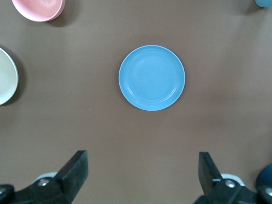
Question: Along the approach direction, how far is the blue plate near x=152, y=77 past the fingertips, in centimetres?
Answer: 42.9 cm or so.

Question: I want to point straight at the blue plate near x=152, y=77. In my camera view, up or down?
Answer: Shift up, then it points at the blue plate near x=152, y=77.

